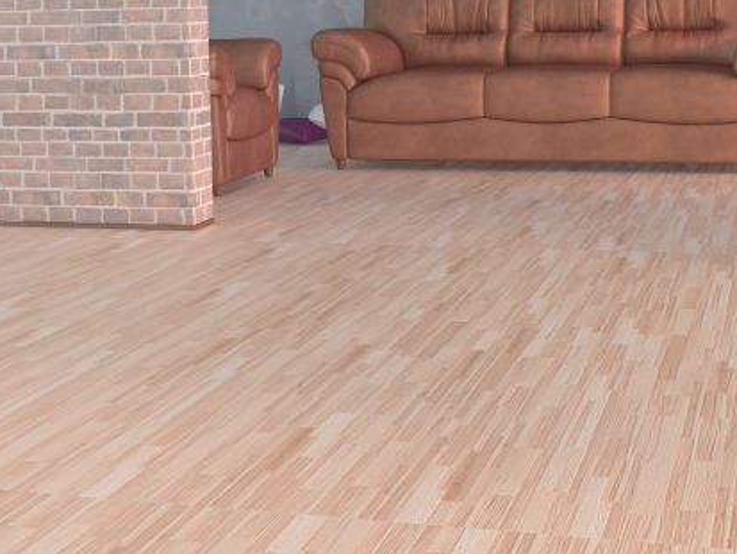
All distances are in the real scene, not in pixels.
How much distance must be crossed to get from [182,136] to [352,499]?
10.1 ft

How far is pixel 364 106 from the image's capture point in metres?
7.25

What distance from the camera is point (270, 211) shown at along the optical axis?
5.98m

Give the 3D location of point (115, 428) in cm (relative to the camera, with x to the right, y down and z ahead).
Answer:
(-48, 29, 302)

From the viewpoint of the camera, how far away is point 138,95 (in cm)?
550

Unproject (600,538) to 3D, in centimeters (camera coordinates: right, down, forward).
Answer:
(34, 38, 241)

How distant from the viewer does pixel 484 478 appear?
270 cm

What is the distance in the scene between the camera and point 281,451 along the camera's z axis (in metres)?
2.86

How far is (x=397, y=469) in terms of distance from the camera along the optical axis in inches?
108

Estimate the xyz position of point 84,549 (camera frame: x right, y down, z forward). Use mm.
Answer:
(-421, 401, 2369)

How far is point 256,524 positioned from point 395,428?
1.92ft

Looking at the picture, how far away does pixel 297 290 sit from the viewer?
4390 millimetres

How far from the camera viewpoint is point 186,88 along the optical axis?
545 centimetres

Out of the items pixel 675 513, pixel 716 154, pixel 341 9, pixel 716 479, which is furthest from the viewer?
pixel 341 9

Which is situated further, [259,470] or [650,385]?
[650,385]

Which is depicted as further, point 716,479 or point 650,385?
point 650,385

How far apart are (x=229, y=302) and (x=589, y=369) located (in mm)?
1153

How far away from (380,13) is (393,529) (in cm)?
571

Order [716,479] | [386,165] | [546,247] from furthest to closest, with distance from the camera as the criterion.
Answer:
1. [386,165]
2. [546,247]
3. [716,479]

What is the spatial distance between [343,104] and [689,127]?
1.56m

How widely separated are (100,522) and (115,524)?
0.08 feet

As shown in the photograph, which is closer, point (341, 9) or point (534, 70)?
point (534, 70)

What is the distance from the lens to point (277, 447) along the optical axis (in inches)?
114
